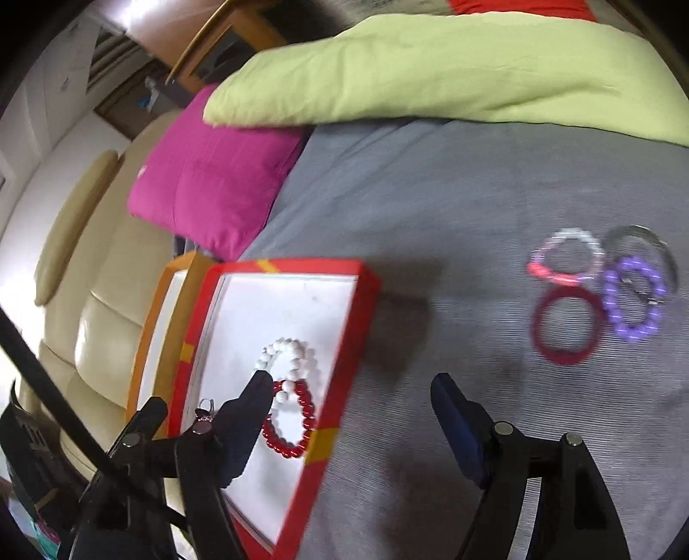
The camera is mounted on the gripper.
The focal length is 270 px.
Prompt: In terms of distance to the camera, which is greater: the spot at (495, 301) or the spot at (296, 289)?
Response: The spot at (296, 289)

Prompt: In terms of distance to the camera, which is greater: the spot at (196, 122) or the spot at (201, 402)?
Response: The spot at (196, 122)

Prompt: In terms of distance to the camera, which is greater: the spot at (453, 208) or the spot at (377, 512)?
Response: The spot at (453, 208)

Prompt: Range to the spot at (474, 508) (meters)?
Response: 0.103m

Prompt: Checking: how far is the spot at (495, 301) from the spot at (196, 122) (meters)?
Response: 0.542m

